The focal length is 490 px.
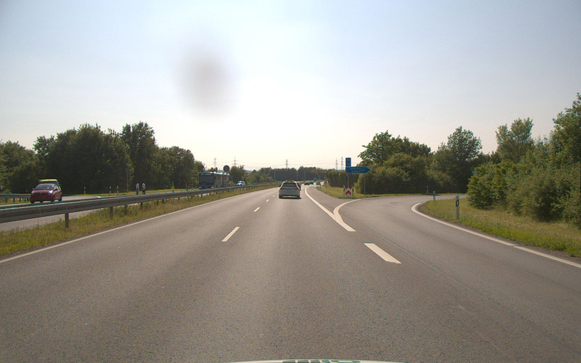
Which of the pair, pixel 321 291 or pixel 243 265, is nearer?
pixel 321 291

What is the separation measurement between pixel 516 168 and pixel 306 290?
102 feet

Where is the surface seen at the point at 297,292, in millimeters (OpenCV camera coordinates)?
(28, 1509, 6799)

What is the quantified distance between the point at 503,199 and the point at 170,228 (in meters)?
23.7

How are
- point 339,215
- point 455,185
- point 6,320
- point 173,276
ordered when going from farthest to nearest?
point 455,185
point 339,215
point 173,276
point 6,320

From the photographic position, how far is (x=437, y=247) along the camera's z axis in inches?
468

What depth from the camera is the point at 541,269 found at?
906 centimetres

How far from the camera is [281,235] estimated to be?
13878 millimetres

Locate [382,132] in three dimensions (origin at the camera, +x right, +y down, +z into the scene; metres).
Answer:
(13.52, -6.76, 76.24)

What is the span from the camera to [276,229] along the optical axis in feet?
50.8

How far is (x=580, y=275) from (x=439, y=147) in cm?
7350

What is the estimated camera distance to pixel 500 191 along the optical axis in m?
32.1

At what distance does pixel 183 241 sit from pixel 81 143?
70519 mm

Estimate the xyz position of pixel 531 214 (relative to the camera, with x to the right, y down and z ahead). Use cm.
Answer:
(1227, 178, 2540)

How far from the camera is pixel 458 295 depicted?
668cm

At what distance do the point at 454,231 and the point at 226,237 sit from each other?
772 centimetres

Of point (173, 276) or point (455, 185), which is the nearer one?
point (173, 276)

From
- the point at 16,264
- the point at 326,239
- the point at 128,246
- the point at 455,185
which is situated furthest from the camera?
the point at 455,185

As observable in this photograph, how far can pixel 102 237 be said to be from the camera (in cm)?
1303

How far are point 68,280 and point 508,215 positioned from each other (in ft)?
77.5

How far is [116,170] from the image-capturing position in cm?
7651

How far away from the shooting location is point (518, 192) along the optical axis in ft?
89.5

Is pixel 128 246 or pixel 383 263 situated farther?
pixel 128 246
